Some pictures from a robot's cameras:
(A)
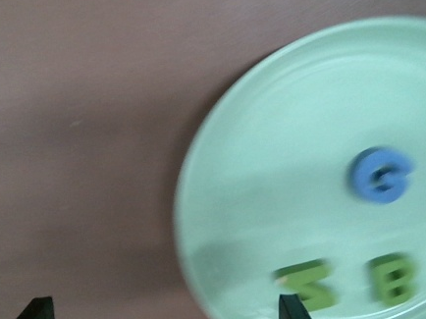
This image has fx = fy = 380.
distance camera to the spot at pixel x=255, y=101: 7.8 in
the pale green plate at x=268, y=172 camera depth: 8.4 in
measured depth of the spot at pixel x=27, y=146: 8.4 in
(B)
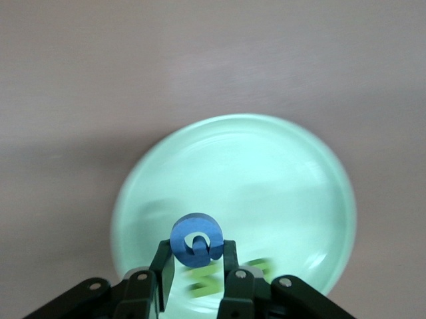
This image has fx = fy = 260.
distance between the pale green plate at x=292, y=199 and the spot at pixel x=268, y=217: 1.1 in
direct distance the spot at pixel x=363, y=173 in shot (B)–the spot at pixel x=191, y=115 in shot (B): 6.7 in
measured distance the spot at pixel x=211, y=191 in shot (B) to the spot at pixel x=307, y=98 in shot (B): 4.6 in
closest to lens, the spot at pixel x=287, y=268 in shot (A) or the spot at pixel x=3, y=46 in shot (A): The spot at pixel x=3, y=46 in shot (A)
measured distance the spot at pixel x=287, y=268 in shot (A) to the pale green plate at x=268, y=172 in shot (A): 2.4 in
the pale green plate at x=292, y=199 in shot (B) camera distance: 9.2 in
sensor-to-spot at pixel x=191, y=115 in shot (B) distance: 8.5 in
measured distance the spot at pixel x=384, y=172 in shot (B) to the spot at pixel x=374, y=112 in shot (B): 2.3 in
